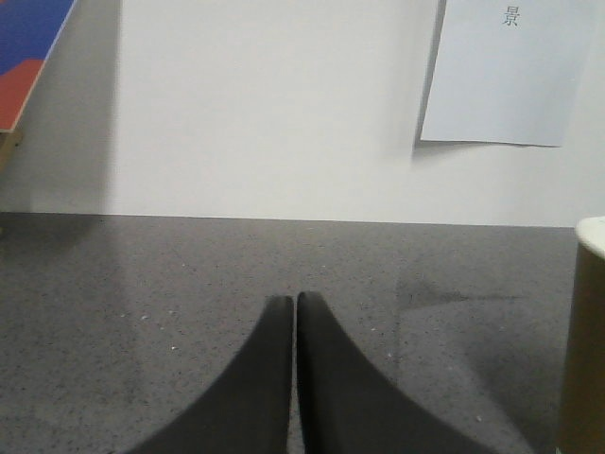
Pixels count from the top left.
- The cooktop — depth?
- no cooktop visible
